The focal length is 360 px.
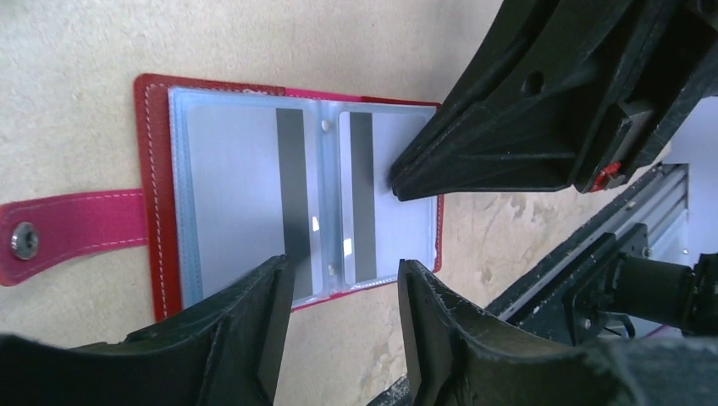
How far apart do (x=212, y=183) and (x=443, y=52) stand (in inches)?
6.41

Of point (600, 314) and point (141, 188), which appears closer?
point (141, 188)

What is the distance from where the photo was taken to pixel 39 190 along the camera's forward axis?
11.8 cm

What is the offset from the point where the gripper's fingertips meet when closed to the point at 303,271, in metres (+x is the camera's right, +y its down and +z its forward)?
(-0.020, 0.006, 0.019)

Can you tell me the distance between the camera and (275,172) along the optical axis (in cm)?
15.5

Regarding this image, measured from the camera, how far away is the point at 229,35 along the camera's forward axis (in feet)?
0.489

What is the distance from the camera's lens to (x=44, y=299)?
0.398 feet

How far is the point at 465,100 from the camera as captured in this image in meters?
0.151

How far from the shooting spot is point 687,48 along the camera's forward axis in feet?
0.355

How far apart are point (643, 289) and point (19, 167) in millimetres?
463

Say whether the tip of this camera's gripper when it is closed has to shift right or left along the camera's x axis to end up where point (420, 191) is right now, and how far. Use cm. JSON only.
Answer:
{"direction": "right", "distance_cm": 3.5}

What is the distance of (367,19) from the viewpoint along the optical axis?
189 millimetres

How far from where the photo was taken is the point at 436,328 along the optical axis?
0.266ft

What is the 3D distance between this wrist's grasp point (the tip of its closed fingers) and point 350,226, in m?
0.036

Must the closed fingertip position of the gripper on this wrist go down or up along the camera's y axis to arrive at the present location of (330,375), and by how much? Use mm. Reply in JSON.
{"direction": "down", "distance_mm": 67}

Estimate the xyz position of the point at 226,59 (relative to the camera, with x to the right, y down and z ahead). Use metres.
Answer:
(-0.057, -0.061, 0.149)

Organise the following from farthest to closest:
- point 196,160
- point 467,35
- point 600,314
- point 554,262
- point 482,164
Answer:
point 600,314, point 554,262, point 467,35, point 482,164, point 196,160

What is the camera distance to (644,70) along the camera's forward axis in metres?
0.120

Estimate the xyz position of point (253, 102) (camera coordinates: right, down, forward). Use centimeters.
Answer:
(-4.5, -4.2, 14.7)

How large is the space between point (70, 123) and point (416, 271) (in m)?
0.127

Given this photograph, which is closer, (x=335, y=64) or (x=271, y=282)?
(x=271, y=282)

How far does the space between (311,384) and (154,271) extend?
101mm

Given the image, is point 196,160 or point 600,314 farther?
point 600,314

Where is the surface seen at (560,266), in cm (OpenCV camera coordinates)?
(18.9, 5.9, 34.9)

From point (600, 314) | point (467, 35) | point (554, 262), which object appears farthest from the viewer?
point (600, 314)

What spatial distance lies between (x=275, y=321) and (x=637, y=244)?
1.568 ft
